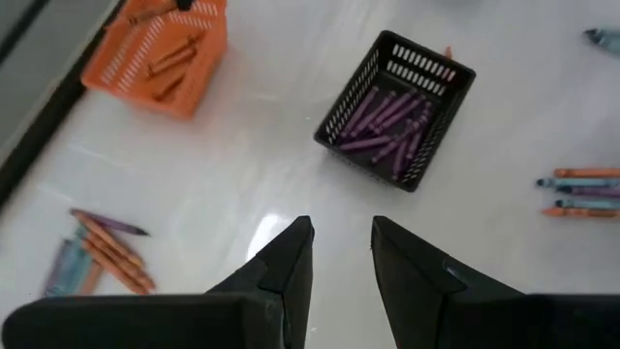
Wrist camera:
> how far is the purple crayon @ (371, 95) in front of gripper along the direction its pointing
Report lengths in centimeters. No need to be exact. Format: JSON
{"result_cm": 29}
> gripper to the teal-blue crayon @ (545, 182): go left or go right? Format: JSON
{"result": "right"}
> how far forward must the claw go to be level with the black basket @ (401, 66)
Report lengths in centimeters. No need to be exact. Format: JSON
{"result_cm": 29}
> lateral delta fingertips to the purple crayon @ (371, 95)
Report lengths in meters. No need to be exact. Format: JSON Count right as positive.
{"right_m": 0.06}
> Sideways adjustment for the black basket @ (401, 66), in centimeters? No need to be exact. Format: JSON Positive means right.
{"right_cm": 9}
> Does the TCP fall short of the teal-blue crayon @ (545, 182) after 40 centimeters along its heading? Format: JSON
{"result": false}
